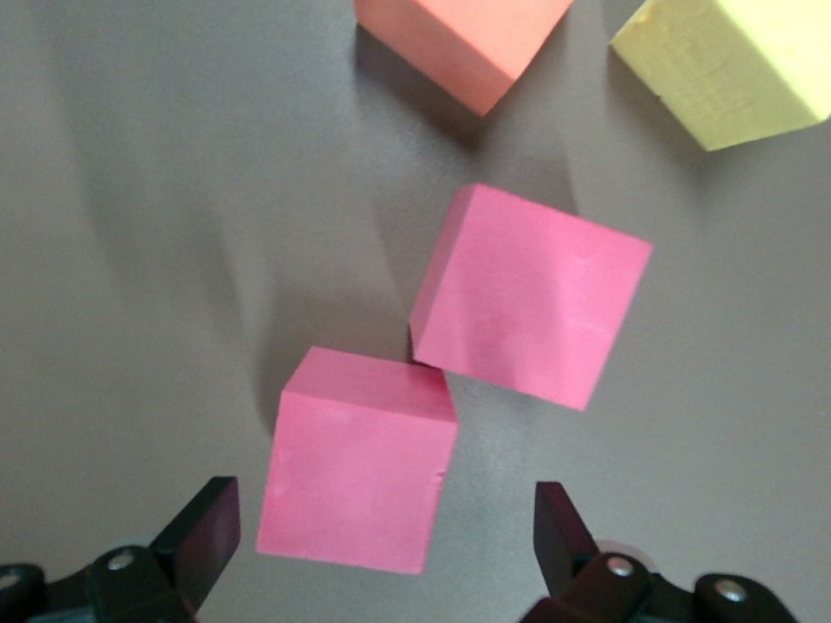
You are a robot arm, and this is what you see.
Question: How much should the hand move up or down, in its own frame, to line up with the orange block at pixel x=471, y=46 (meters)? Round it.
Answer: Up by 0.14 m.

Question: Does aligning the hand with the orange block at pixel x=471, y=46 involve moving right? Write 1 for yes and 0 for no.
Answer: 1

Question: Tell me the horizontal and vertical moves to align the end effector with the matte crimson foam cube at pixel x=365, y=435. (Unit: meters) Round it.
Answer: Left by 0.01 m, then up by 0.02 m.

